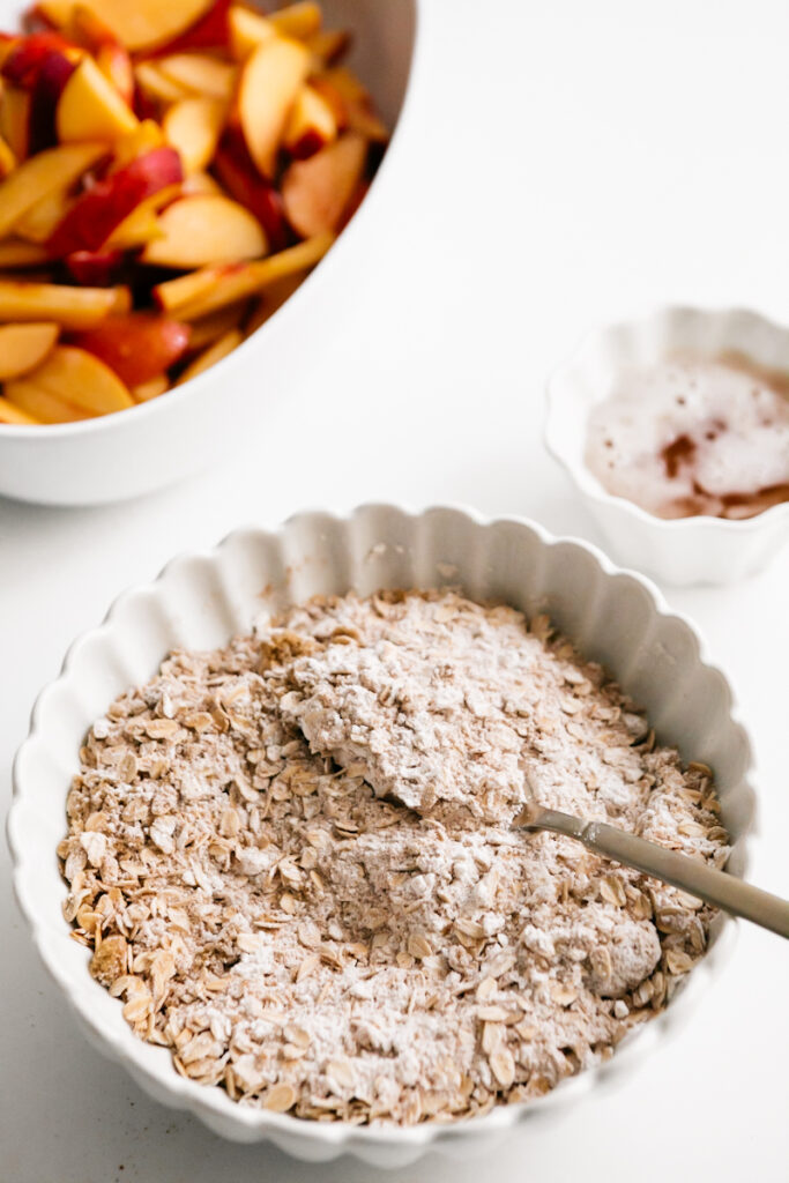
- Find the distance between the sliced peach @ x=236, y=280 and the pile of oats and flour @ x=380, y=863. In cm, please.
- About 19.2 cm.
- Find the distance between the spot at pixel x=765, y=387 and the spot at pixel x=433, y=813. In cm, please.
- About 18.9 cm.
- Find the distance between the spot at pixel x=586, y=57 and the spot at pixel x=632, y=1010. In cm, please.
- About 37.0 cm.
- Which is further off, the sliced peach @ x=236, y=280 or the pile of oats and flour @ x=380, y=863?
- Looks like the sliced peach.
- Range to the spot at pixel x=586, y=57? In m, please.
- 0.640 m, roughly.
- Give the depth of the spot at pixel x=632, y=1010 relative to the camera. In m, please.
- Around 0.412 m.
